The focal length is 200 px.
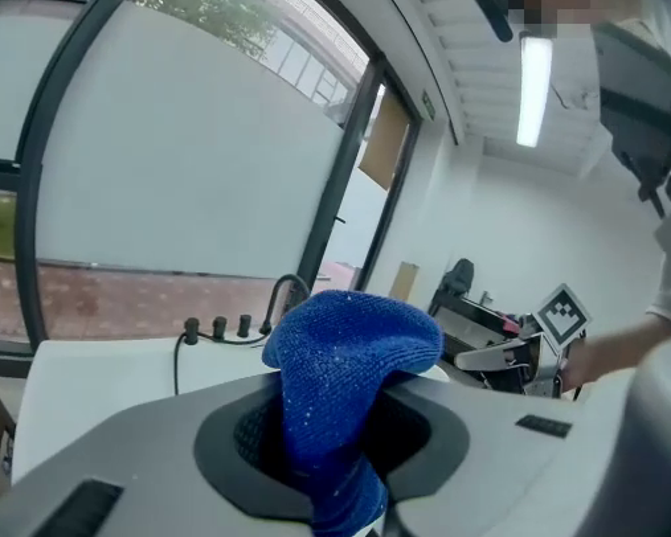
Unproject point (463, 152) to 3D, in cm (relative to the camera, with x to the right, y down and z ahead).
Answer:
(160.7, -144.2, 208.8)

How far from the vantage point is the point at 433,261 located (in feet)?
7.250

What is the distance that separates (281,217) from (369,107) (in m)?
1.106

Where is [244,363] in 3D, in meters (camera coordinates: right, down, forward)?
(-0.334, 0.350, 0.652)

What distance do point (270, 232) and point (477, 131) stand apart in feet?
9.230

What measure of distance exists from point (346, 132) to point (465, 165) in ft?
5.661

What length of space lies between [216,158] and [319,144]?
65.8cm

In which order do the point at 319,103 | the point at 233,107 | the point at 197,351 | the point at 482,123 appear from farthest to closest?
the point at 482,123, the point at 319,103, the point at 233,107, the point at 197,351

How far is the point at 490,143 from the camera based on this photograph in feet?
6.609

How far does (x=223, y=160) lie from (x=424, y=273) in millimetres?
2194

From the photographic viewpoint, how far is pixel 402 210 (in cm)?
193.7

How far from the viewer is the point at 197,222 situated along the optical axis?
834 mm

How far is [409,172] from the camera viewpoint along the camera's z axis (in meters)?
1.928

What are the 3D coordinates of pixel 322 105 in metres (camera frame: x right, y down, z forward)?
(-0.072, -1.049, 1.081)

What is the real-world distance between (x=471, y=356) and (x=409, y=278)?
2.001 metres

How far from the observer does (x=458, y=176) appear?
6.932 ft

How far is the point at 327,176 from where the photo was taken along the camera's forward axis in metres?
1.321

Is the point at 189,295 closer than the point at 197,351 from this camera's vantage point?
No

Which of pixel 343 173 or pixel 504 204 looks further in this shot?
pixel 504 204

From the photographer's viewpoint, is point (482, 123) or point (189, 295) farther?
point (482, 123)

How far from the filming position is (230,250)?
101.2 centimetres

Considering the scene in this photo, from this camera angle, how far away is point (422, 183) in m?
1.857

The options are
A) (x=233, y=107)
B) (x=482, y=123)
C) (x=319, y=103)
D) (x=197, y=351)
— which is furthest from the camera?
(x=482, y=123)
